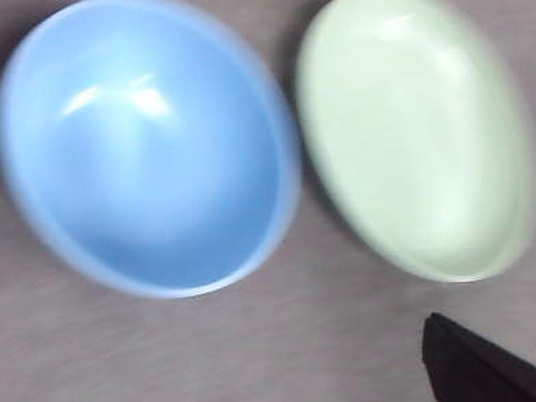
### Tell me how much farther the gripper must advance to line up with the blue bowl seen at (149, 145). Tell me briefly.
Something like 7.9 inches.

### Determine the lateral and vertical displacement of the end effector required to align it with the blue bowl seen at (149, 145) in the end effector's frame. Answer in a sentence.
Go 1.0 inches to the left and 0.8 inches down.

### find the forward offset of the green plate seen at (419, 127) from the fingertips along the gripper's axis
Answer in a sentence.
I'd say 12.1 inches.

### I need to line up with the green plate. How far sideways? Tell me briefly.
Approximately 5.9 inches to the right.

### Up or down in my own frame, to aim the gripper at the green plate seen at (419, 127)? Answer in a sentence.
It's down.

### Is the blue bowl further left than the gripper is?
yes

